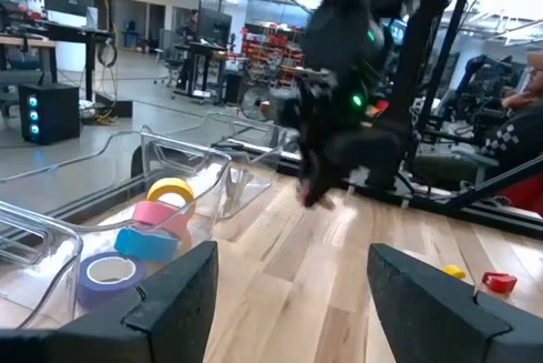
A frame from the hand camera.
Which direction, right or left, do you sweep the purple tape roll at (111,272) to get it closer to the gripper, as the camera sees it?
right
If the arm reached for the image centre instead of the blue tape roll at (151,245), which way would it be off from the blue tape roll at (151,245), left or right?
right
